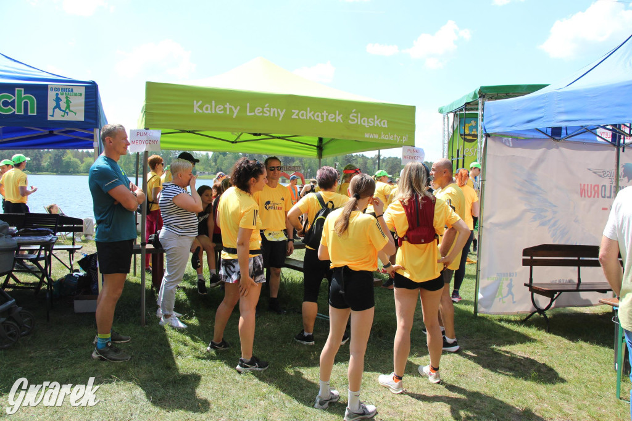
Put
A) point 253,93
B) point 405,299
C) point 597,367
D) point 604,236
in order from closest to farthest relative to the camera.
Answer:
point 604,236
point 405,299
point 597,367
point 253,93

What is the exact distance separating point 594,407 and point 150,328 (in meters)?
3.77

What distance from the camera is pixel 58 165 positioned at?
78.2 ft

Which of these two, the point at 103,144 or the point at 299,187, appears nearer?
the point at 103,144

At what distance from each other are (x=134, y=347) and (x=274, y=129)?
8.14 feet

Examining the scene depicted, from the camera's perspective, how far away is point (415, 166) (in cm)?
298

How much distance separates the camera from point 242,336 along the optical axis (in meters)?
3.22

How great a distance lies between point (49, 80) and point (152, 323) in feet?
8.46

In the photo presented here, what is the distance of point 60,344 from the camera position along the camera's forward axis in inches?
146

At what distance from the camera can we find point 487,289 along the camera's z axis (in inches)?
189

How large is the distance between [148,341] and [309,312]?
1.48 meters

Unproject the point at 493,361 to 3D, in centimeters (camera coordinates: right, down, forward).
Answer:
(155, 132, 372)

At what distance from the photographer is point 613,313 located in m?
5.26

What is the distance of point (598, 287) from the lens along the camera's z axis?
469 cm

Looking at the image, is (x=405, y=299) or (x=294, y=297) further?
(x=294, y=297)

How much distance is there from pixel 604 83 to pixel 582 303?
2.55 meters

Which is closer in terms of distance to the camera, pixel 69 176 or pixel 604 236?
pixel 604 236

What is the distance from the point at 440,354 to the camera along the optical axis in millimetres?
3170

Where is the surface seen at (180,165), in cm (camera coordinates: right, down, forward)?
(-130, -43, 409)

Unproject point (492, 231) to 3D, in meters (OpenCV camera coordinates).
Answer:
(1.97, 0.24, 4.76)

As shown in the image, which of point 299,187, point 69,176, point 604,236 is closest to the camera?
point 604,236

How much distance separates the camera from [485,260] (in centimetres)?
476

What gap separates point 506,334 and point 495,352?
21.8 inches
